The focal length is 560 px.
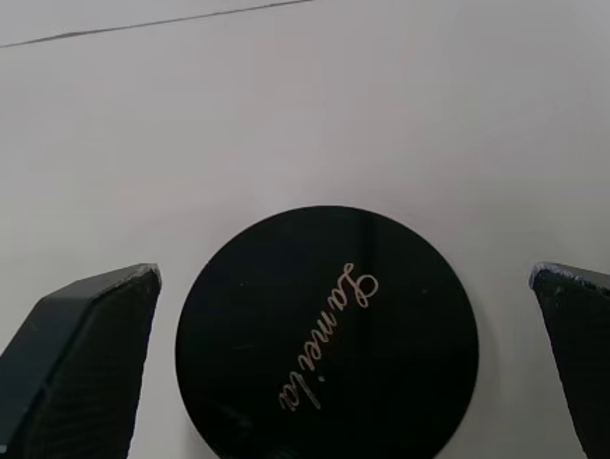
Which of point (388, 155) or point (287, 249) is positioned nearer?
point (287, 249)

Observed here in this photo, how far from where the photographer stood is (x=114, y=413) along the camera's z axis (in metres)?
0.08

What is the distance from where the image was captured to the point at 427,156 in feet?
0.45

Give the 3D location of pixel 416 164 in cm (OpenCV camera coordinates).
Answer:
(2.7, -1.6, 13.8)

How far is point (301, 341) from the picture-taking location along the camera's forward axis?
0.298 ft

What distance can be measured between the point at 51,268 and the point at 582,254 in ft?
0.39

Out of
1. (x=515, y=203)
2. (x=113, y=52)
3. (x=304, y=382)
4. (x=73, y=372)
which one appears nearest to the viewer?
(x=73, y=372)

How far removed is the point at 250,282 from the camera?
9.5cm

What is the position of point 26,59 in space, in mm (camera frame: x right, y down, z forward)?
(-86, -52, 169)

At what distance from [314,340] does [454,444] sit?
0.107 feet

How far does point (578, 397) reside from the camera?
84 mm

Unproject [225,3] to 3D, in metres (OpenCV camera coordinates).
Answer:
(-0.025, -0.071, 0.175)

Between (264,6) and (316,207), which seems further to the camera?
(264,6)

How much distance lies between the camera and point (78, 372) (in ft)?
0.21

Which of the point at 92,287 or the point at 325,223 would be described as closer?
the point at 92,287

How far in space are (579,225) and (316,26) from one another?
3.69 inches

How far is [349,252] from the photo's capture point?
3.81 inches

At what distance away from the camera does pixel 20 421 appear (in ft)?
0.18

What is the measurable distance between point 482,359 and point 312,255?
0.04m

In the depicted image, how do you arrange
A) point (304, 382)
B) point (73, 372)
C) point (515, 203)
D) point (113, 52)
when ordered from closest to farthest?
point (73, 372) < point (304, 382) < point (515, 203) < point (113, 52)

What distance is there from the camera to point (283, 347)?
91 mm
